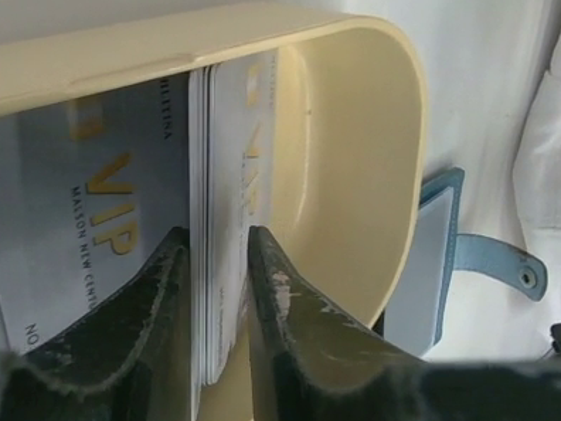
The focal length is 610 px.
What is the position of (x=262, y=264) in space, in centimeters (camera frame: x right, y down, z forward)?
(-0.4, 1.0, 11.3)

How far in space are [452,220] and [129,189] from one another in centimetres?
19.1

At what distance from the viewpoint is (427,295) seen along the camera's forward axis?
0.299m

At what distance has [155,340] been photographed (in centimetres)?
8.1

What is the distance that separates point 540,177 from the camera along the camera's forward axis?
0.332 meters

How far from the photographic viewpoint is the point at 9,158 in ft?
0.390

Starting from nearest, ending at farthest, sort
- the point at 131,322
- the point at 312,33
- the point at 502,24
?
1. the point at 131,322
2. the point at 312,33
3. the point at 502,24

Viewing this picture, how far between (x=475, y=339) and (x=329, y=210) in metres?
0.232

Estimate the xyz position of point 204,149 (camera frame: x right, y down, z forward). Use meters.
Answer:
(-0.018, -0.014, 0.143)

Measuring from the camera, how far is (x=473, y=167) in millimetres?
310

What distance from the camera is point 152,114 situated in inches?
5.56

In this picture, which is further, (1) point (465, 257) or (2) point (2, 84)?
(1) point (465, 257)

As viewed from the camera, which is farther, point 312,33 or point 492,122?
point 492,122

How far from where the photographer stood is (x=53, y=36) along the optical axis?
4.95 inches

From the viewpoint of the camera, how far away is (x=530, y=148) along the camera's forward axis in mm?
329

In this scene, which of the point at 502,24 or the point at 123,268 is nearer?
the point at 123,268

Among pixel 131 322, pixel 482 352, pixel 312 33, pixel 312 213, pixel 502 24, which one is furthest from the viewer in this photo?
pixel 482 352

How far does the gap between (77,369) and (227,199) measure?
9.5 centimetres

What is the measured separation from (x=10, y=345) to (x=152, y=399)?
90 mm

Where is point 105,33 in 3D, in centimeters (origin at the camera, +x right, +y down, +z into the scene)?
(-3.8, -3.9, 12.9)

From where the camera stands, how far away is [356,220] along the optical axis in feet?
0.648

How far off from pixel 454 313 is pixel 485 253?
5.4 centimetres

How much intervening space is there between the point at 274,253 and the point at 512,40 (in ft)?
0.725
